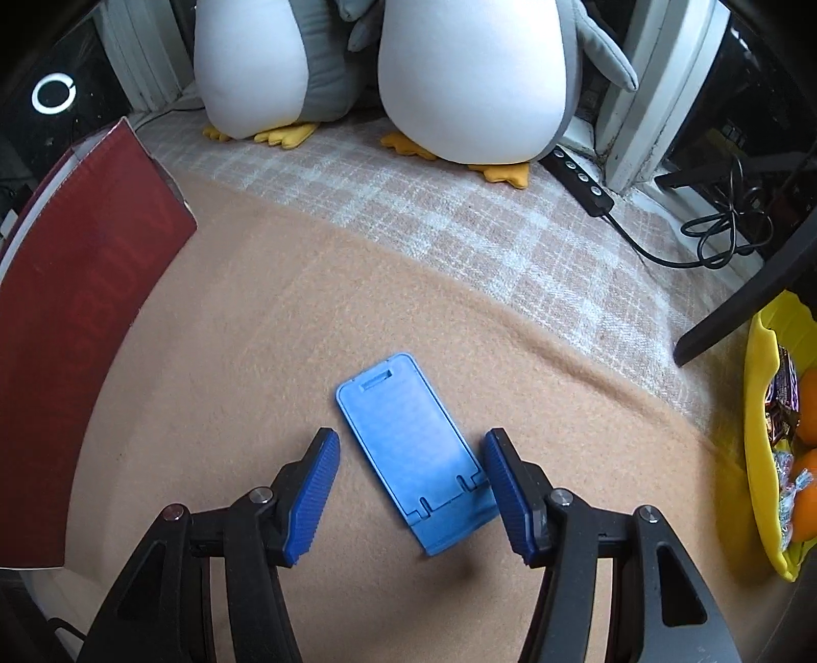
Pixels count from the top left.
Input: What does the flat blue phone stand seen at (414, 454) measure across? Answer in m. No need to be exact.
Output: 0.04 m
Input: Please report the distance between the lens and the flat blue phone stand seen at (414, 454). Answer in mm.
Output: 118 mm
